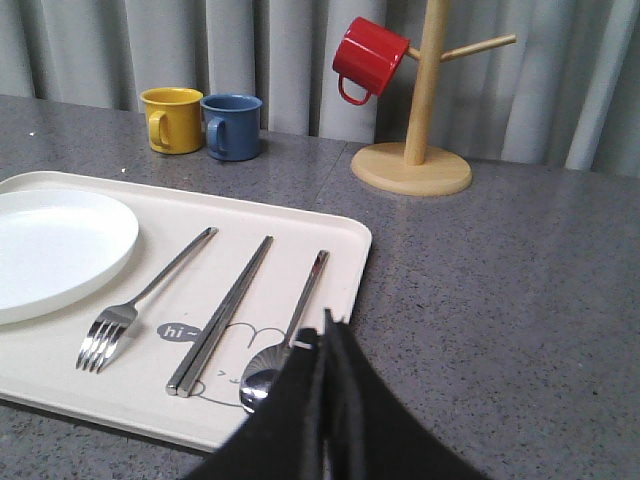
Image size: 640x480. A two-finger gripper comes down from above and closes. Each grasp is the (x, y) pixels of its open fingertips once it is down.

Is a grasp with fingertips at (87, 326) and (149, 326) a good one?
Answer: Yes

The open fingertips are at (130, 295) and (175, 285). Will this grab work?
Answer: No

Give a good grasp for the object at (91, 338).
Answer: [[138, 283], [171, 291]]

